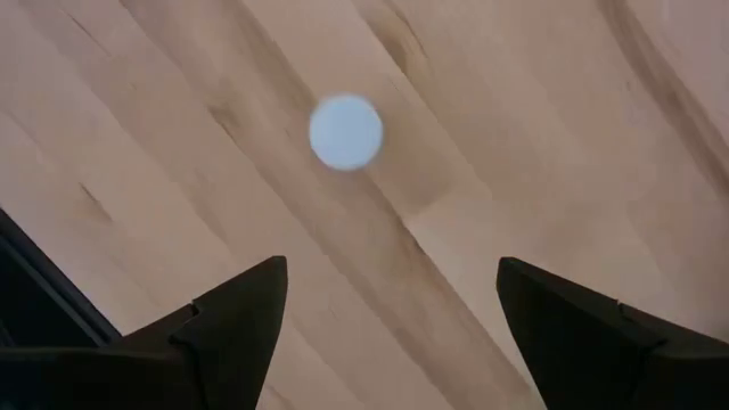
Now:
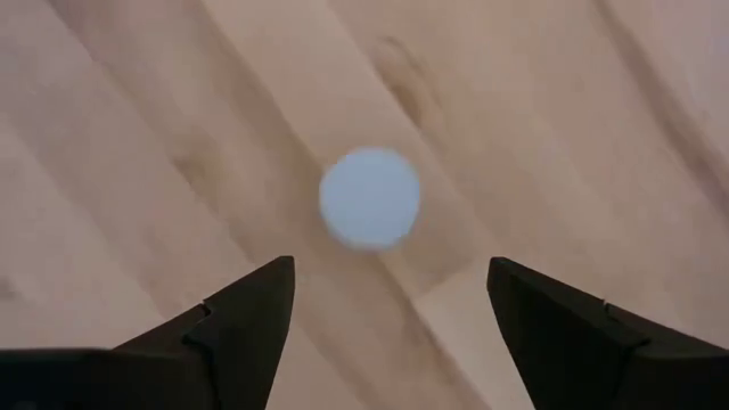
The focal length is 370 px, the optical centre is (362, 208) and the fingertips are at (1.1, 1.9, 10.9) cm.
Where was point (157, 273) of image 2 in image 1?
[205, 200]
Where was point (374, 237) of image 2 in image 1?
[347, 160]
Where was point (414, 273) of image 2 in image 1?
[404, 198]
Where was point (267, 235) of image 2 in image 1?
[282, 165]
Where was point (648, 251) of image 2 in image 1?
[618, 179]
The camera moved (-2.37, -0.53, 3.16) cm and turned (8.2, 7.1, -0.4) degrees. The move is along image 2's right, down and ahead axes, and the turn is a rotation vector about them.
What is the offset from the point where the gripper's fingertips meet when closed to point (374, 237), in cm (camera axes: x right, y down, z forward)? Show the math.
In image 1: (347, 160)
Lens distortion: small
Corrected for the turn = (347, 160) rotated by (-8.2, -7.1, 0.4) degrees = (301, 213)
Disparity in x = 301 − 374 = -73 px
Pixels from centre = 301 − 362 = -61 px
Depth = (focal length × move right − pixels from centre × move ahead) ÷ disparity = (370 × (-2.37) − (-61) × 3.16) ÷ (-73) = (-876.9 − (-192.76)) ÷ (-73) = -684.14 ÷ (-73) = 9.4 cm
Right of the camera = (x − centre x) × depth ÷ focal length = (374 − 362) × 9.4 ÷ 370 = 0.3 cm
Down from the camera = (y − centre y) × depth ÷ focal length = (237 − 208) × 9.4 ÷ 370 = 0.7 cm
Offset = (right, down, depth) − fingertips = (0.3, 0.7, 9.4) − (1.1, 1.9, 10.9) = (-0.8, -1.2, -1.5) cm
If I closed now, would that point be between the fingertips? maybe
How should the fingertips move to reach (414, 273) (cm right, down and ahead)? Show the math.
In image 1: (404, 198)
Lens distortion: small
Corrected for the turn = (404, 198) rotated by (-8.2, -7.1, 0.4) degrees = (358, 251)
Disparity in x = 358 − 414 = -56 px
Pixels from centre = 358 − 362 = -4 px
Depth = (focal length × move right − pixels from centre × move ahead) ÷ disparity = (370 × (-2.37) − (-4) × 3.16) ÷ (-56) = (-876.9 − (-12.64)) ÷ (-56) = -864.26 ÷ (-56) = 15.4 cm
Right of the camera = (x − centre x) × depth ÷ focal length = (414 − 362) × 15.4 ÷ 370 = 2.2 cm
Down from the camera = (y − centre y) × depth ÷ focal length = (273 − 208) × 15.4 ÷ 370 = 2.7 cm
Offset = (right, down, depth) − fingertips = (2.2, 2.7, 15.4) − (1.1, 1.9, 10.9) = (1.1, 0.8, 4.5) cm
If I closed now, would that point be between the fingertips? no
